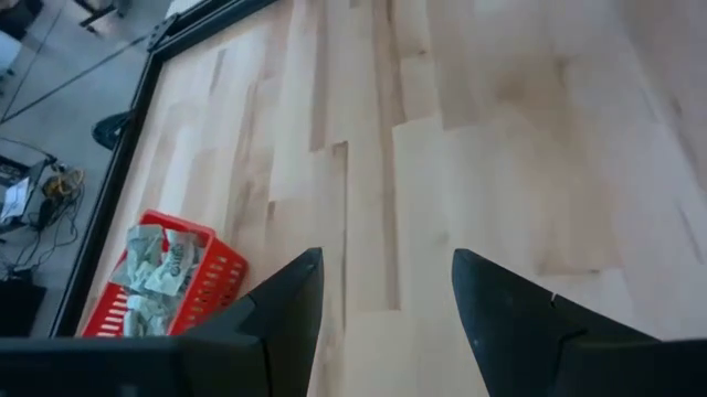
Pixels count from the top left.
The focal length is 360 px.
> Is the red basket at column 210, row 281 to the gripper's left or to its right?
Left.
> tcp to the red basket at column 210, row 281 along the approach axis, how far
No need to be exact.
Approx. 15 centimeters.
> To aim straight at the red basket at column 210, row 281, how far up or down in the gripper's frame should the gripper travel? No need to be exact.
Down: 10 centimeters.
